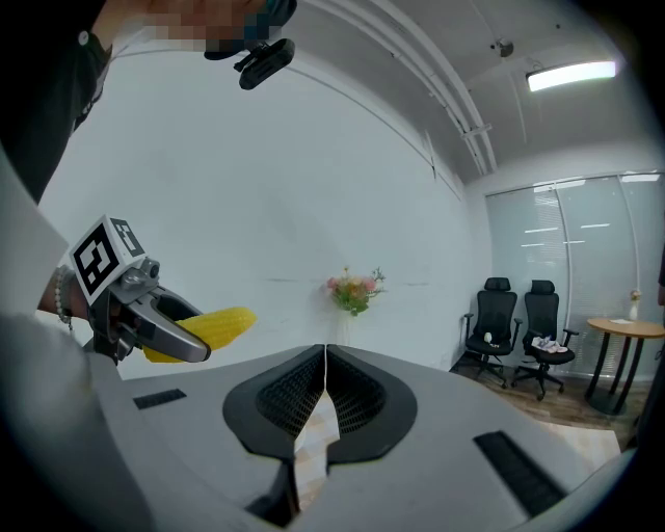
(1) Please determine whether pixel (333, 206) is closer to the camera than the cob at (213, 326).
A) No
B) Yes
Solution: A) No
